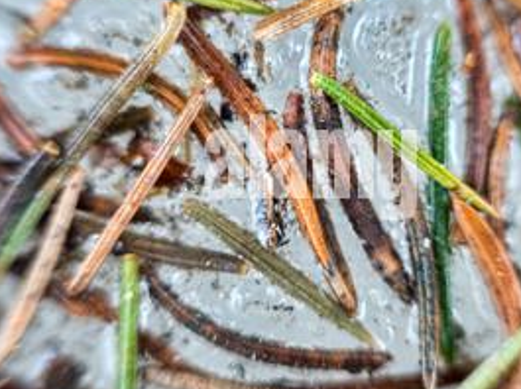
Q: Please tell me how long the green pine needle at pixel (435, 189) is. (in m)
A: 0.015 m
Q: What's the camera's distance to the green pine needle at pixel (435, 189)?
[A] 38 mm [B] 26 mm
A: A
